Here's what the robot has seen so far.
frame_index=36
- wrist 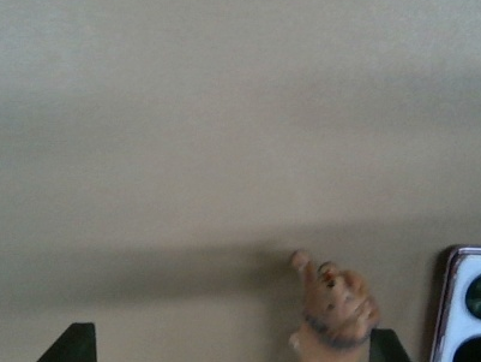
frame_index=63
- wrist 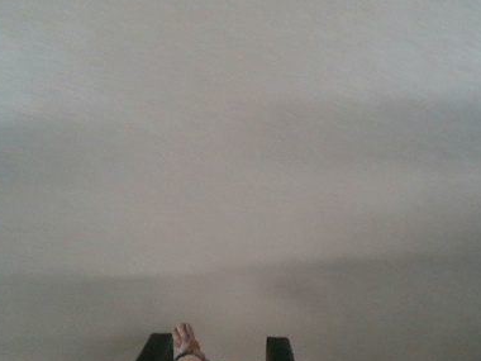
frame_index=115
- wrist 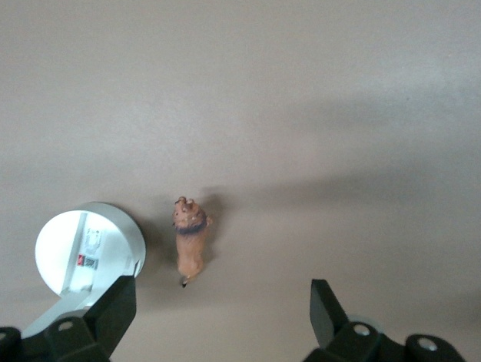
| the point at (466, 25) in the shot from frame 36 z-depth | 9.1 in |
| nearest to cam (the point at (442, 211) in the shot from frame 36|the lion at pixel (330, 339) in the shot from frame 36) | the lion at pixel (330, 339) in the shot from frame 36 |
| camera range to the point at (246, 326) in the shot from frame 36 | 10.6 in |
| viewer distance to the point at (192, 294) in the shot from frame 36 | 10.4 in |
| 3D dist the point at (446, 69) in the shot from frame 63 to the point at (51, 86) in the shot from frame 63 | 7.3 in |
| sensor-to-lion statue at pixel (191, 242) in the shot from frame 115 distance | 11.9 in |
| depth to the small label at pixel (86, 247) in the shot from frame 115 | 13.5 in |
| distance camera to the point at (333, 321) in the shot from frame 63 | 9.8 in |
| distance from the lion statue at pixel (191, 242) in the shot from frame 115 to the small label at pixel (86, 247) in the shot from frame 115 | 5.3 in |
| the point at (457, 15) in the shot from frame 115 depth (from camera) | 11.9 in |
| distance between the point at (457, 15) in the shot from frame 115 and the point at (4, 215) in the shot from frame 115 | 22.3 in |
